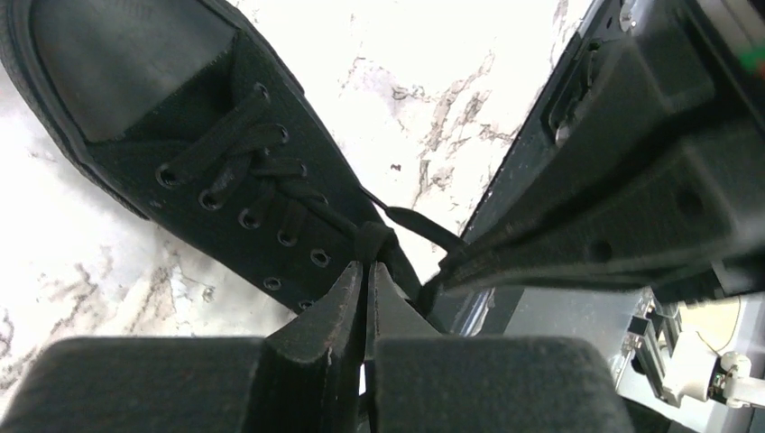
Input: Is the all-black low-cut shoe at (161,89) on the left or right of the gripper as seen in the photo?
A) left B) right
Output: A
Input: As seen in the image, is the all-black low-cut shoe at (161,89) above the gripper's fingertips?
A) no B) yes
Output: B
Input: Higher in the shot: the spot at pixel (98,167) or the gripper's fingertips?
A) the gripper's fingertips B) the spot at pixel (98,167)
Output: B
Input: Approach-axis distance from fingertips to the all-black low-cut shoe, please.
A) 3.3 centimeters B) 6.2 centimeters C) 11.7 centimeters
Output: A
